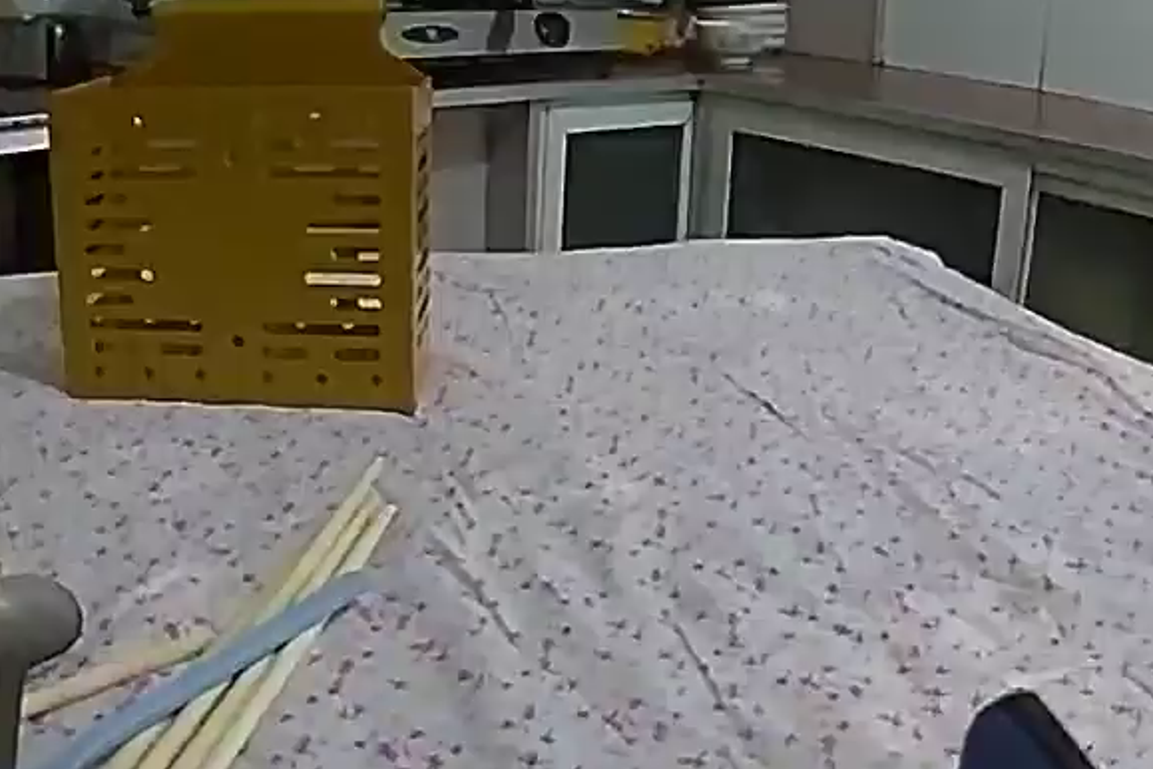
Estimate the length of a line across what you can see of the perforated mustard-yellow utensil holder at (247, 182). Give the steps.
Physical size ≈ 15.6 cm
Edge pixels: (53, 195), (428, 199)
Size in pixels = √((428 − 53)² + (199 − 195)²) = 375 px
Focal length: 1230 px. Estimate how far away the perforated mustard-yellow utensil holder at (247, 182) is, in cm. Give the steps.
Distance = focal length × physical size ÷ size in pixels = 1230 × 15.6 ÷ 375 = 51.2 cm
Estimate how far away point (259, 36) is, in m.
0.54
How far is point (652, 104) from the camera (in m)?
1.73
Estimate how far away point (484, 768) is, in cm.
27.9
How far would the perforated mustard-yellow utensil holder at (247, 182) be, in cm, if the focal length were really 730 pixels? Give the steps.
Distance = focal length × physical size ÷ size in pixels = 730 × 15.6 ÷ 375 = 30.4 cm
